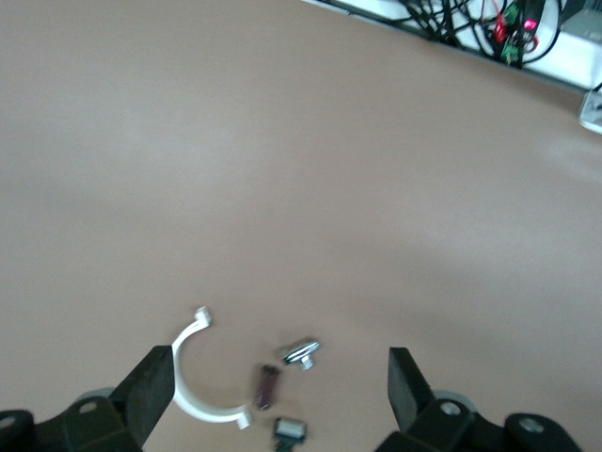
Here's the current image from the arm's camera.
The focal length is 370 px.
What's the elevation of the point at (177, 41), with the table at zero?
It's 0.0 cm up.
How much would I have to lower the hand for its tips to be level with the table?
I'd estimate 40.1 cm.
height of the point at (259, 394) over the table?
Its height is 2.5 cm.
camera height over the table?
It's 55.9 cm up.
